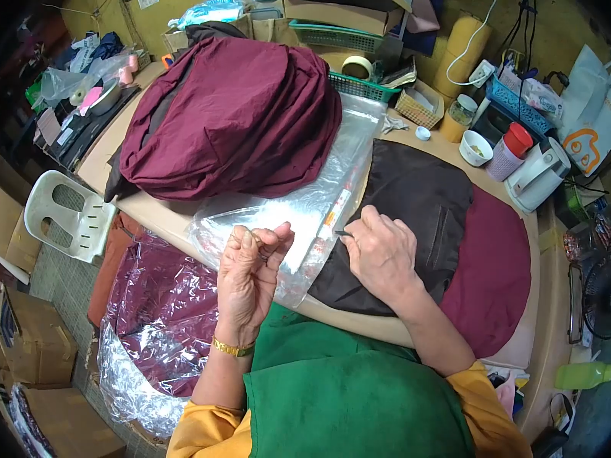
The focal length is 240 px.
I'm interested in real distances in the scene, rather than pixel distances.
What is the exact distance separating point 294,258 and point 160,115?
393mm

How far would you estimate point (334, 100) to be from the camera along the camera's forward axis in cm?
51.4

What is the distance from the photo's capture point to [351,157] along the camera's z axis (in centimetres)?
48.8

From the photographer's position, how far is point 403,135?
0.54 m

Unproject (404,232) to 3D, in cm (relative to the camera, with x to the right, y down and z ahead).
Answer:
(12.1, 0.4, 26.9)

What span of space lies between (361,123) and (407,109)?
0.15 meters

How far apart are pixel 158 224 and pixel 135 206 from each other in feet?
0.36

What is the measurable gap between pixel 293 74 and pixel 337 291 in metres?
0.42

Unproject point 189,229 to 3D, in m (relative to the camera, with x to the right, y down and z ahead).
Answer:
(-0.227, 0.000, 0.419)

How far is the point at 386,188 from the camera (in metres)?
0.42

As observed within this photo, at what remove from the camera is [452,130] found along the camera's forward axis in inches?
20.34

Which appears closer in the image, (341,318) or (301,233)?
(341,318)

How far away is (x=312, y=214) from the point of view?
0.44m

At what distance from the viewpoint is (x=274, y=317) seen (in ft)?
1.45

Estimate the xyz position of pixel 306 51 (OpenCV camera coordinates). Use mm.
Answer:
(1, -387, 404)

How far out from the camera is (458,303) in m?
0.35

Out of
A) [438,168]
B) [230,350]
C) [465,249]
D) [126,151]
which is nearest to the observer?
[230,350]

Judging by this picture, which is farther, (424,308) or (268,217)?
(268,217)

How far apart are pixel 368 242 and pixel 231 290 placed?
15.7 cm

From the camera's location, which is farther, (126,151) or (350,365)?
(126,151)

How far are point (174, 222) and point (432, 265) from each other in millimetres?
521

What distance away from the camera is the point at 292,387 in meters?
0.21

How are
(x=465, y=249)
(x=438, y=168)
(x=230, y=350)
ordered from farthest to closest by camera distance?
(x=438, y=168) > (x=465, y=249) > (x=230, y=350)
